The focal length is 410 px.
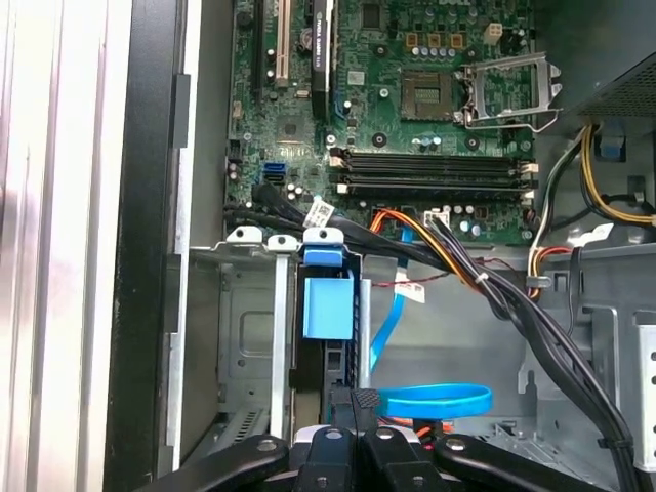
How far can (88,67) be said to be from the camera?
0.347m

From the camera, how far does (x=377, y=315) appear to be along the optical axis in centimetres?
32.9

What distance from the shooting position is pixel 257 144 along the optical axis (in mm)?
322

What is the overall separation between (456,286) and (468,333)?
40mm

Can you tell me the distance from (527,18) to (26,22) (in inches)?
16.81

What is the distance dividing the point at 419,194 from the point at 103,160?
26.3cm

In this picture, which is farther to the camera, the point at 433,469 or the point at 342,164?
the point at 342,164

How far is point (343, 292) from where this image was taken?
0.175 m

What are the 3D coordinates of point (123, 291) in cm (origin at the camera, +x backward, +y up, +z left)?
(-15.8, -1.6, 7.9)

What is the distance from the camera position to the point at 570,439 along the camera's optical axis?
0.276 metres

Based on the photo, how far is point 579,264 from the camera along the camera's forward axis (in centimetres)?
25.4

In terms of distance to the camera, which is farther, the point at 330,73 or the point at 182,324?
the point at 330,73

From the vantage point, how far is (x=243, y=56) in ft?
1.075

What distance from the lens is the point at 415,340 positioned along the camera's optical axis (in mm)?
332

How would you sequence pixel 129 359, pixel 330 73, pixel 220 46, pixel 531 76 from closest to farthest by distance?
pixel 129 359
pixel 330 73
pixel 220 46
pixel 531 76

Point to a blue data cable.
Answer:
[436,400]

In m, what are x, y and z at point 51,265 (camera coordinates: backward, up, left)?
(-0.334, -0.013, 0.227)

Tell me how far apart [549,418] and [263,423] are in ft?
0.689
